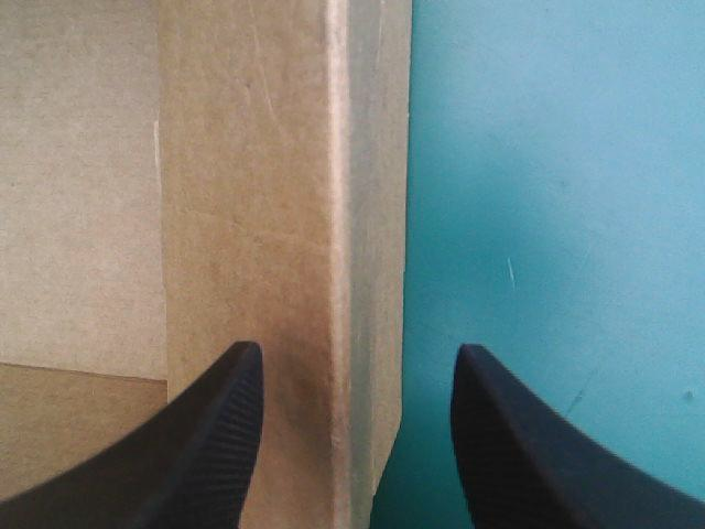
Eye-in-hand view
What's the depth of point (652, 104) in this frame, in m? Depth: 0.189 meters.
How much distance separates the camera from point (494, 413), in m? Somewhere near 0.092 meters.
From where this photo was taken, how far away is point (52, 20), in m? It's about 0.233 meters away.
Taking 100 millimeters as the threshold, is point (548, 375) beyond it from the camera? yes
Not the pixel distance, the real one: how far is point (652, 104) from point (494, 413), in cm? Looks like 14.6 centimeters.
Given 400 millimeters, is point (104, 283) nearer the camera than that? yes
